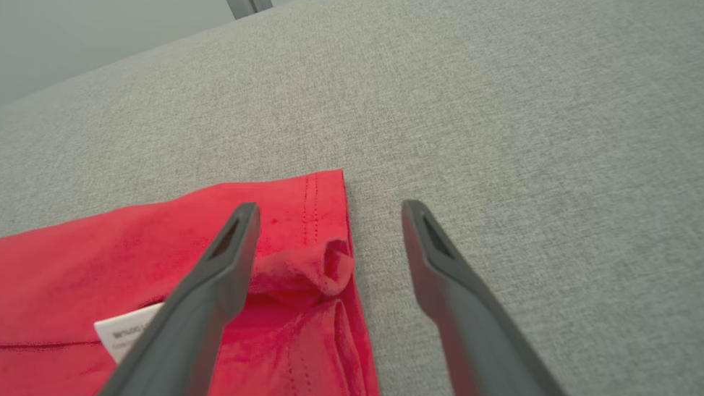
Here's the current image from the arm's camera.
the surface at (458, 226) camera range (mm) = 156
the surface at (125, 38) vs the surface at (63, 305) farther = surface at (125, 38)
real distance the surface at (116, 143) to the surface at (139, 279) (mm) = 134
